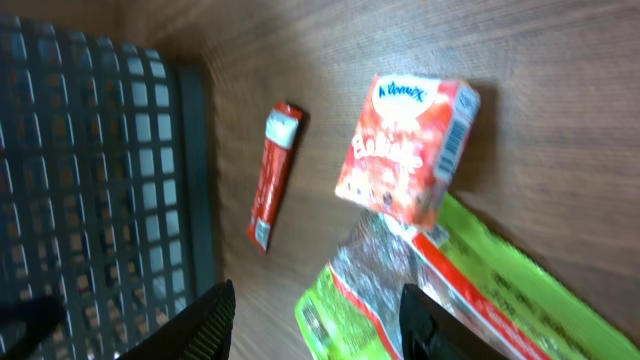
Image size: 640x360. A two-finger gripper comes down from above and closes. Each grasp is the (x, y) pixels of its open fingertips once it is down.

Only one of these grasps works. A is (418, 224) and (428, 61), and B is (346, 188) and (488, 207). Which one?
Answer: B

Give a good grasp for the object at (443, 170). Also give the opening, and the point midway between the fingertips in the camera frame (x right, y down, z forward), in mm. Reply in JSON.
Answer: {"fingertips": [[363, 96], [511, 132]], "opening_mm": 90, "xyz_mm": [60, -37, 179]}

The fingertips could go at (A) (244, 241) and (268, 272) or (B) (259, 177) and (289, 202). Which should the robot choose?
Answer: B

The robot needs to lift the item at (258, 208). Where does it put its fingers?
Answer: [[259, 160], [295, 194]]

